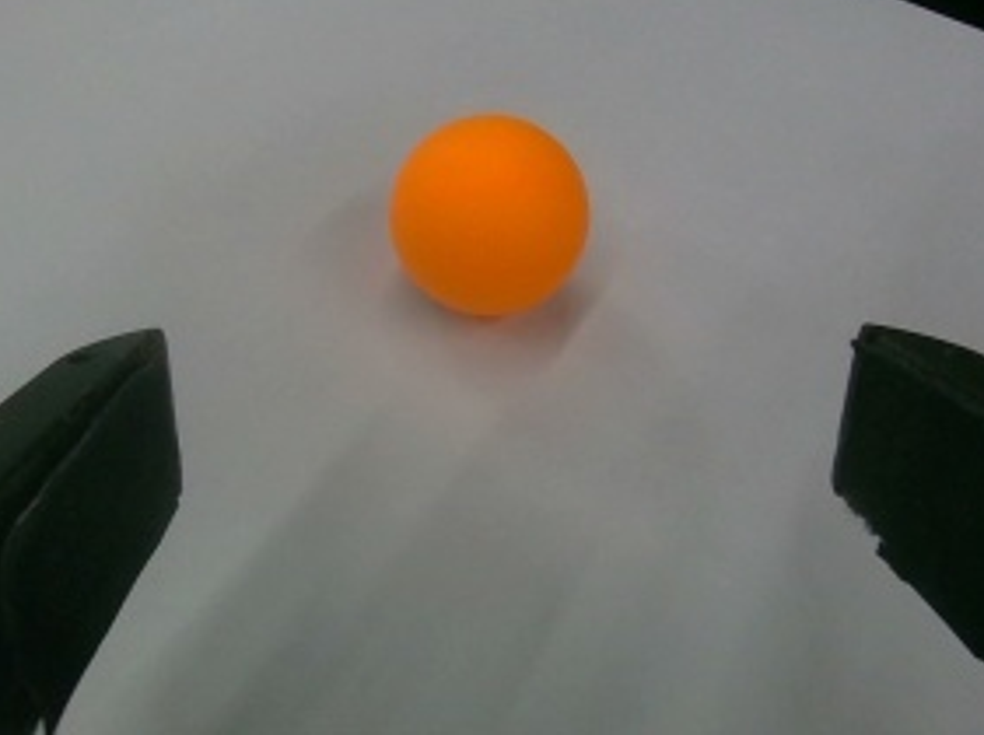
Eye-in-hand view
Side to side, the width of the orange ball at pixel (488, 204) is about 37 millimetres.
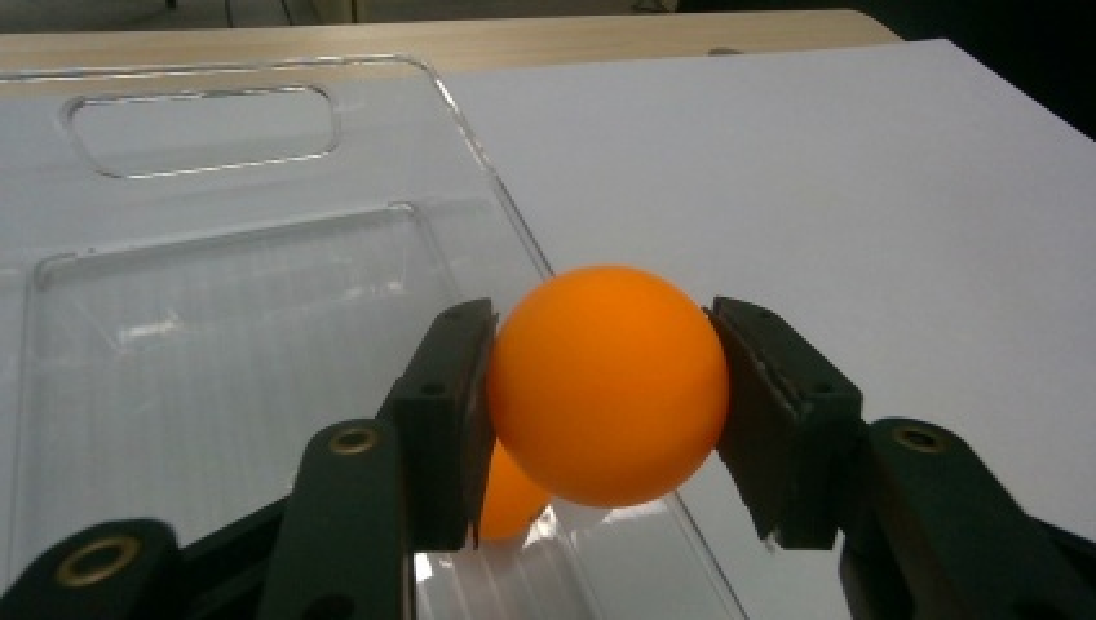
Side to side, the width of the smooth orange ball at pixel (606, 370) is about 34 millimetres.
